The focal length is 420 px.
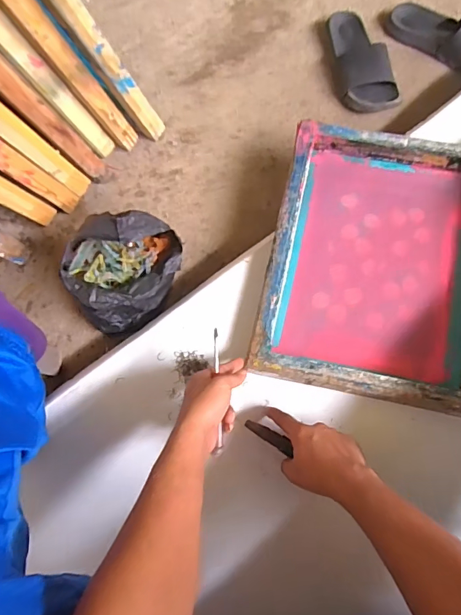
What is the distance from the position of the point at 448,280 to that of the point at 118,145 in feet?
2.19

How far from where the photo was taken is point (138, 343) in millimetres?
674

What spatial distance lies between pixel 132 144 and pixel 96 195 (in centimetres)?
12.4

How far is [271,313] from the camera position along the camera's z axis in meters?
0.63

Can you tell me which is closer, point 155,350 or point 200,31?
point 155,350

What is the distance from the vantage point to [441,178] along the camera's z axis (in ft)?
2.39

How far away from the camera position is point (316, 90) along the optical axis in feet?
3.00

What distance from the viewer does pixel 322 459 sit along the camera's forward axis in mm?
478

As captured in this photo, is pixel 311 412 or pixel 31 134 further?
pixel 31 134

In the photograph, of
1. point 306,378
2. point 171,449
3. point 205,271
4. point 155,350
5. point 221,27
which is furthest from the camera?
point 221,27

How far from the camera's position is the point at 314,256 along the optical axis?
0.71 metres

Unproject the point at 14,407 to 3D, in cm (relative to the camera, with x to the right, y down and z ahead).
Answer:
(-26.7, 12.5, 52.8)

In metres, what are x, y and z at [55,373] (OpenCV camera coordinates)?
(-0.293, 0.113, 0.717)

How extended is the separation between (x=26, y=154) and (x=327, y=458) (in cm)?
64.2

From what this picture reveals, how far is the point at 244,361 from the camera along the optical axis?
2.024 feet

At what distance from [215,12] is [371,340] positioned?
84.2cm

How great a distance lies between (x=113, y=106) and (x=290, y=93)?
1.231ft

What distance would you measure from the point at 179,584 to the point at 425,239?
61.9 centimetres

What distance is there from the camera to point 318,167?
0.76 metres

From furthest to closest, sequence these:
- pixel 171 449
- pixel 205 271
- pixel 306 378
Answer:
pixel 205 271
pixel 306 378
pixel 171 449

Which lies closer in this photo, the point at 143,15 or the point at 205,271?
the point at 205,271

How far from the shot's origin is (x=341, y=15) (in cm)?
92.5

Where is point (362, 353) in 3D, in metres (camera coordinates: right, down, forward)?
(0.207, 0.072, 0.638)
